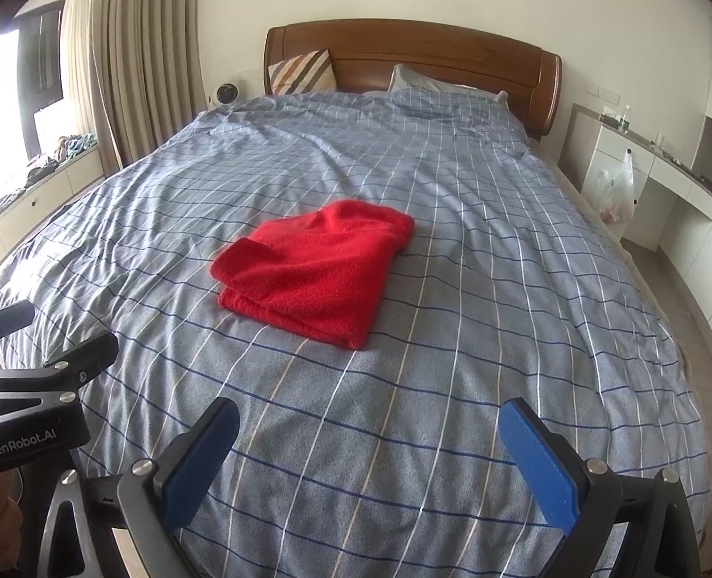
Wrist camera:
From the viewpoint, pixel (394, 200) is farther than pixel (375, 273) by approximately 21 centimeters.
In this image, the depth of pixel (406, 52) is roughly 135 centimeters.
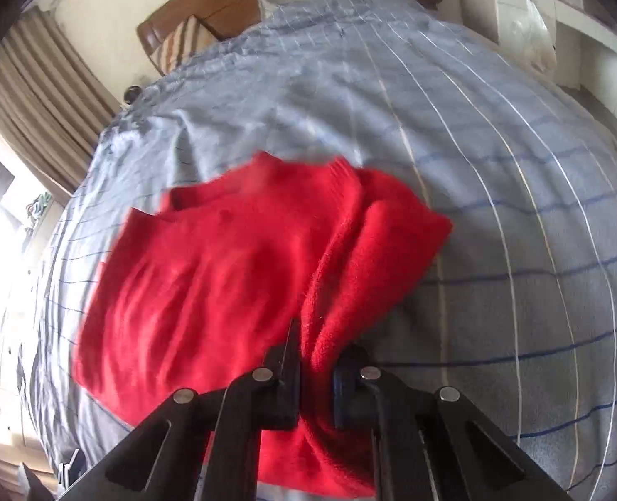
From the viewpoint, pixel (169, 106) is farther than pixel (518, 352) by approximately 56 centimeters.
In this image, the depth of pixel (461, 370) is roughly 12 centimeters.
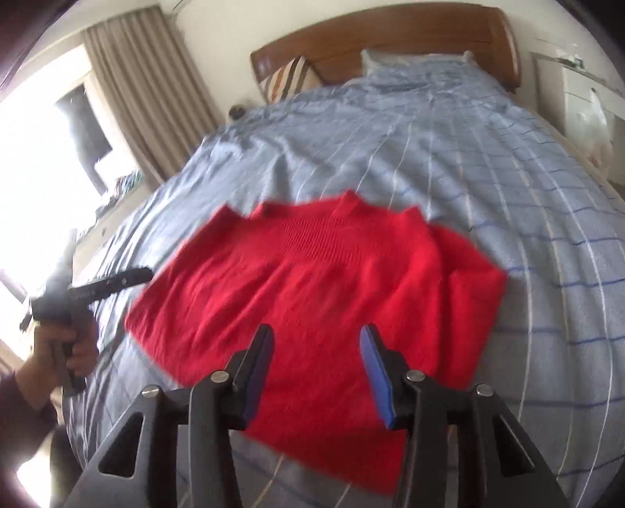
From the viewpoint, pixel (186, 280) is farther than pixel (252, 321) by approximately 9 centimeters.
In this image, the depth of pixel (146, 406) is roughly 6 centimeters.
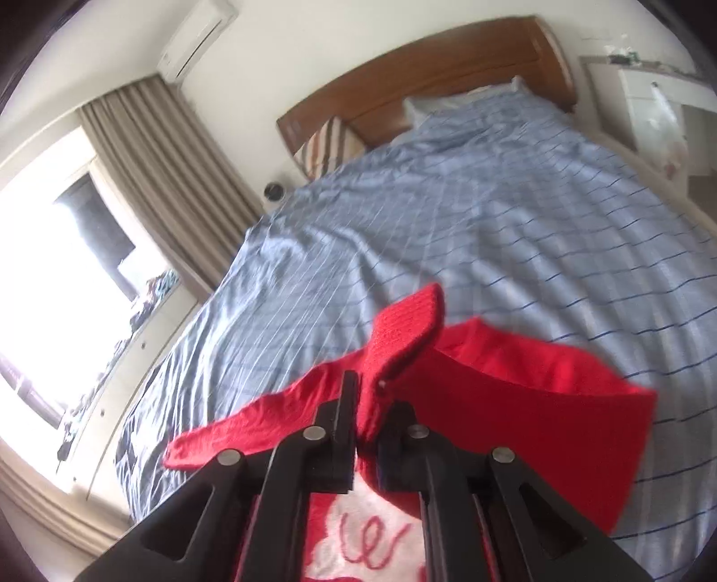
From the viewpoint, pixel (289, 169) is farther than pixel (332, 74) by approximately 66 centimeters.
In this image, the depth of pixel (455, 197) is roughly 60 centimeters.
